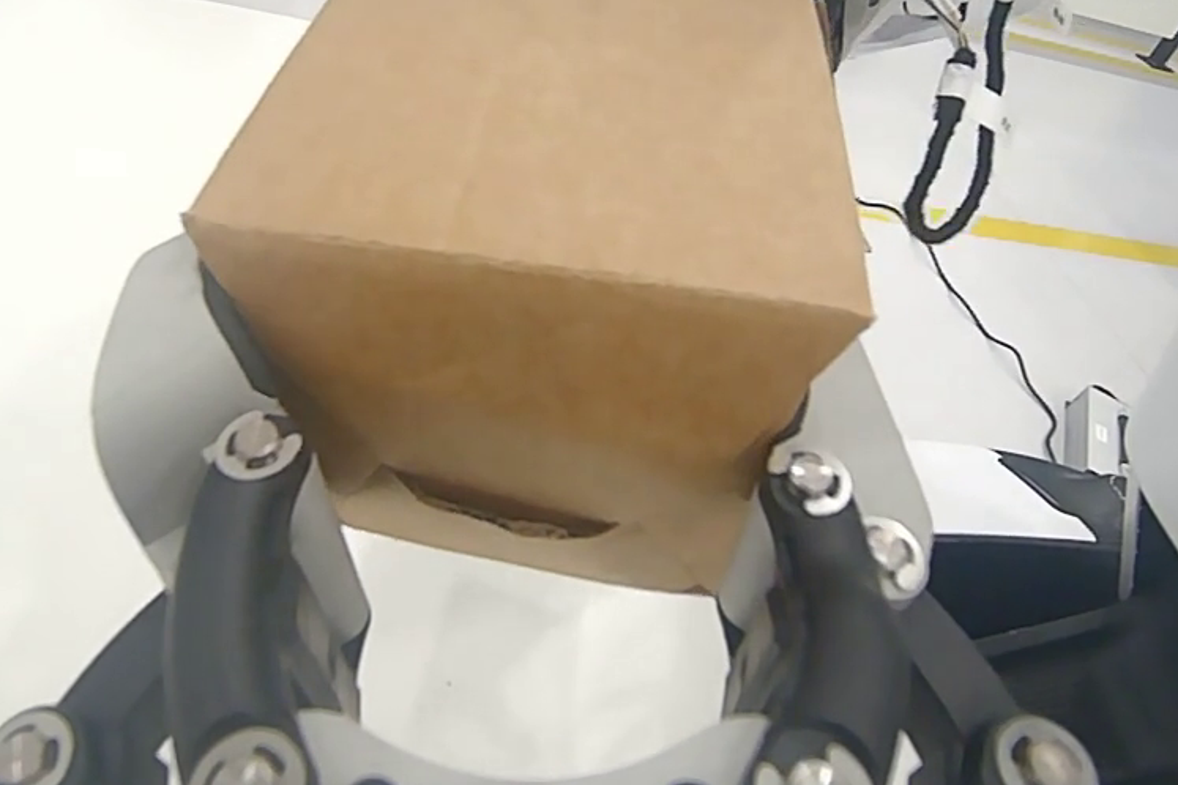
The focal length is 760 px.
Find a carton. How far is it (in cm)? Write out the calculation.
Position in the image: (532, 200)
Endpoints: (195, 197), (872, 309)
Size in the image = √((872 - 195)² + (309 - 197)²) = 686 px
Real size ≈ 7.6 cm
Depth = focal length × real size / size in the image = 760 × 7.6 / 686 = 8.4 cm
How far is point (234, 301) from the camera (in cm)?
9.5
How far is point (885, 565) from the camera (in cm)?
8.5
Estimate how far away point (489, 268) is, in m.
0.08
